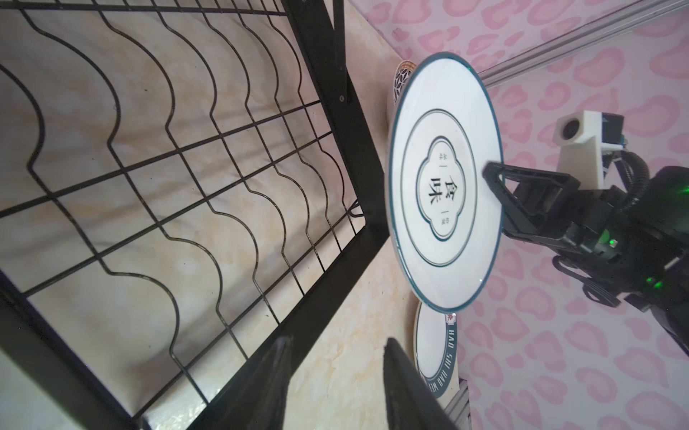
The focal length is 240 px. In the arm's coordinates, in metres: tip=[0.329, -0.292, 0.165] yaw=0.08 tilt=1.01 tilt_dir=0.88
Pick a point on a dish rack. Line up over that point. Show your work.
Dish rack: at (127, 190)
Where the gripper would land: (201, 306)
Error right in the image ≈ -0.055 m
Error up in the image ≈ 0.077 m
Image right, in the arm's axes = (cos(yaw), sin(yaw)) = (cos(0.08), sin(0.08)) = (0.997, 0.080)
Image up, in the arm's axes = (-sin(yaw), cos(yaw)) = (-0.080, 0.997)
Move = error right × image right + error up × image up = -0.055 × (0.997, 0.080) + 0.077 × (-0.080, 0.997) = (-0.061, 0.072) m
New position = tip + move = (0.329, -0.292) + (-0.061, 0.072) = (0.268, -0.220) m
Distance to move = √((-0.061)² + 0.072²) = 0.094 m
Lined up before the move (within 0.02 m)? 0.094 ≥ 0.02, so no
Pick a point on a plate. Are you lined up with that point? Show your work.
Plate: at (441, 202)
Where the gripper would land: (201, 306)
Error right in the image ≈ 0.142 m
Error up in the image ≈ 0.081 m
Image right, in the arm's axes = (cos(yaw), sin(yaw)) = (cos(0.08), sin(0.08)) = (0.997, 0.080)
Image up, in the arm's axes = (-sin(yaw), cos(yaw)) = (-0.080, 0.997)
Move = error right × image right + error up × image up = 0.142 × (0.997, 0.080) + 0.081 × (-0.080, 0.997) = (0.135, 0.092) m
New position = tip + move = (0.329, -0.292) + (0.135, 0.092) = (0.464, -0.200) m
Distance to move = √(0.135² + 0.092²) = 0.163 m
Lined up (within 0.02 m)? 0.163 ≥ 0.02, so no
